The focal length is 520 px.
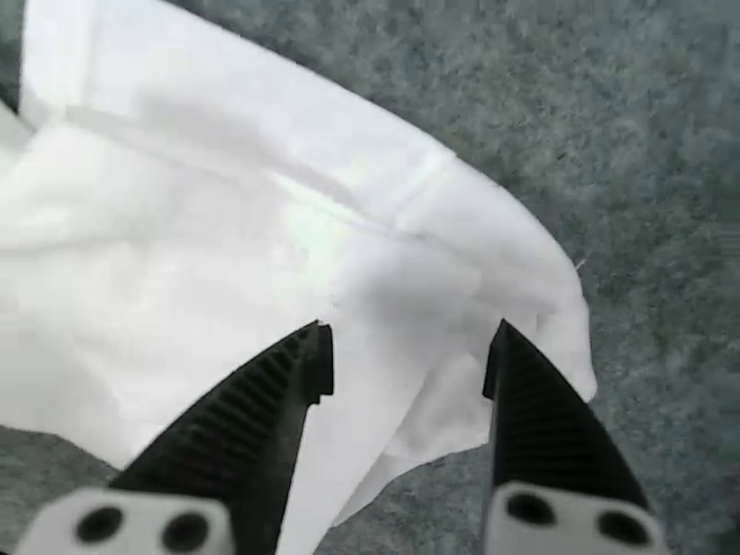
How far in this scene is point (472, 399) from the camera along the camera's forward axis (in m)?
0.17

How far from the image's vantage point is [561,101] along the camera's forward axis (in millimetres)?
130

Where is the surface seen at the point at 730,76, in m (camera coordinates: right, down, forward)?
(0.088, -0.046, 0.125)

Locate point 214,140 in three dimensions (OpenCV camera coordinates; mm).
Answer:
(-39, -34, 138)

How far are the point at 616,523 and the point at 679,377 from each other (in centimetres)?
11.8

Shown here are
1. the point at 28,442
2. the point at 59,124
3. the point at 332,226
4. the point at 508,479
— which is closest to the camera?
the point at 508,479

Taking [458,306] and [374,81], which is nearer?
[374,81]

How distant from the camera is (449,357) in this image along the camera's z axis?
16.8cm

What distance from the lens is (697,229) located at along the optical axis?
0.14 m

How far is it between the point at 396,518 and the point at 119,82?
0.608 feet

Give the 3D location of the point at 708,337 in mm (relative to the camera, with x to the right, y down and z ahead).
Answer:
(106, 21, 162)

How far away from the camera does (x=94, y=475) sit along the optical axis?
0.693 feet

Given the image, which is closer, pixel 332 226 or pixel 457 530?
pixel 332 226

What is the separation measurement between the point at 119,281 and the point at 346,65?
83mm

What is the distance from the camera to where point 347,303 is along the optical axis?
16.0 cm

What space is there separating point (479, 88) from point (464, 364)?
0.08 meters

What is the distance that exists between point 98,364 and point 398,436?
0.324 ft

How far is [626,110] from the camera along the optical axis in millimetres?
130

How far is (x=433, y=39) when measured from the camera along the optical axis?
12.5 centimetres

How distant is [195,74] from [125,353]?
80 mm

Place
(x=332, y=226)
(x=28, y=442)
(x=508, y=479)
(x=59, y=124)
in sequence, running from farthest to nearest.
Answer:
(x=28, y=442) → (x=332, y=226) → (x=59, y=124) → (x=508, y=479)

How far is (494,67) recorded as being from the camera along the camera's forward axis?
0.13 m
